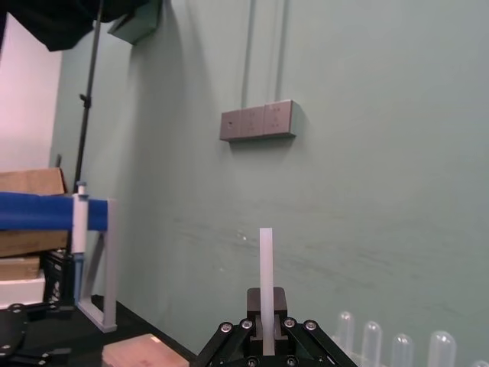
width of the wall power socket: 94 mm
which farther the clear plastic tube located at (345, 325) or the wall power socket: the wall power socket
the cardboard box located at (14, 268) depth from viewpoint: 1511 mm
